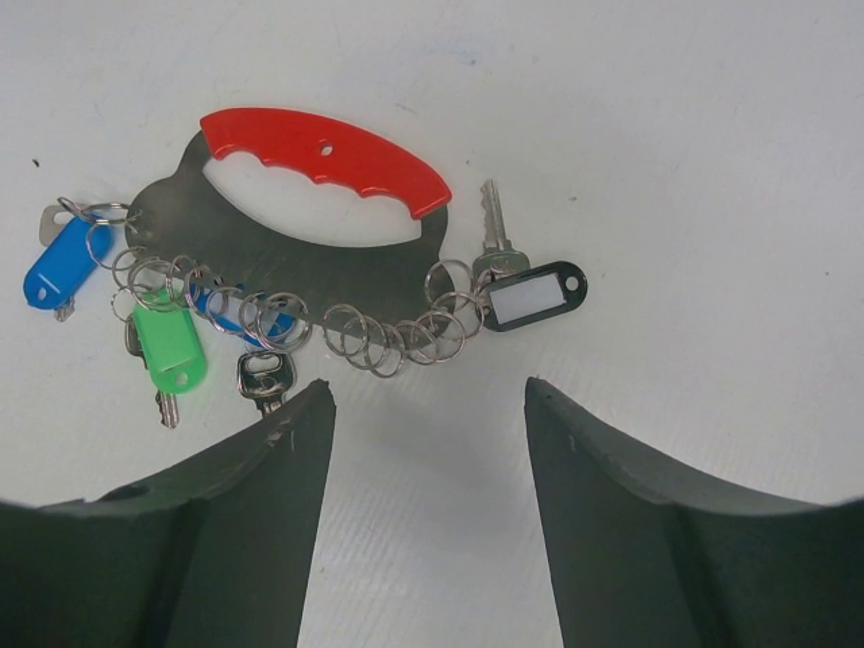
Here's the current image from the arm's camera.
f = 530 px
1. If the image were flipped left-to-right, on which side of the blue-tagged key @ (64, 266) would the blue-capped key @ (274, 323) be, left or right?
left
2. Which way in the image would the bare silver key @ (500, 257) need to slide to cover the blue-capped key @ (274, 323), left or right?
left
3. If the photo were rotated 90 degrees clockwise, would the bare silver key @ (500, 257) appear below or above the blue-tagged key @ (64, 266)?
below
